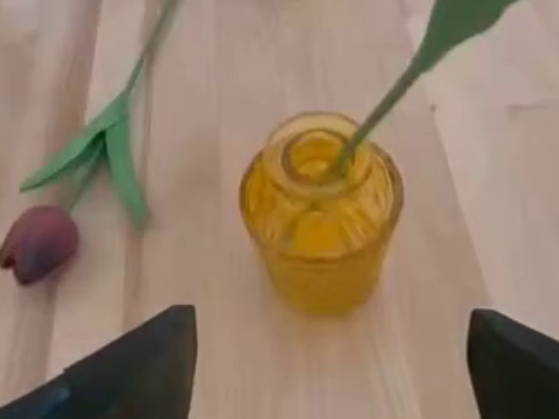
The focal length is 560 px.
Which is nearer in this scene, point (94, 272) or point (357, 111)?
point (94, 272)

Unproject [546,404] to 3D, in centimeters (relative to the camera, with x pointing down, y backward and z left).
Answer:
(2.8, -7.8, -3.8)

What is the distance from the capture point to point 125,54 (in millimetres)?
426

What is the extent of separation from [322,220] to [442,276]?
10.9cm

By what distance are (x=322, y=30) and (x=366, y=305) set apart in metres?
0.22

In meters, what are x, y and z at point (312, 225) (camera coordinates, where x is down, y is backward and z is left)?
(0.007, -0.227, -0.013)

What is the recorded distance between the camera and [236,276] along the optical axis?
1.027ft

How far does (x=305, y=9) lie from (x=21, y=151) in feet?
0.76

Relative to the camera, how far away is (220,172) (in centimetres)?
35.5

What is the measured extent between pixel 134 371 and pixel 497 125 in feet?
1.09

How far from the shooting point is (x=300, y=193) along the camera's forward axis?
22.3cm

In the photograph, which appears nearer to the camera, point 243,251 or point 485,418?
point 485,418

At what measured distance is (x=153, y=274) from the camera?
31.9 cm

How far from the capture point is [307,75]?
398 millimetres

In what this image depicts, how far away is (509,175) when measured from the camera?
0.33 m

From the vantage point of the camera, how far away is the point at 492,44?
0.40m

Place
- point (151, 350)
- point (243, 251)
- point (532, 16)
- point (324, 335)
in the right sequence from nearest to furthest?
1. point (151, 350)
2. point (324, 335)
3. point (243, 251)
4. point (532, 16)

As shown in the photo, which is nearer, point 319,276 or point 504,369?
point 504,369

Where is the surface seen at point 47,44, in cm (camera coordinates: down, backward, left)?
(-12.9, -44.2, 18.1)

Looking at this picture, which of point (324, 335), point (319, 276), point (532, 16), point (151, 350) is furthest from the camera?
point (532, 16)

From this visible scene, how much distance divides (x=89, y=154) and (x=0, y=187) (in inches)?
2.36

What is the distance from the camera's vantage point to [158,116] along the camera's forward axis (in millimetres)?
387

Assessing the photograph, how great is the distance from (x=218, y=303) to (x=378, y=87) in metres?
0.19
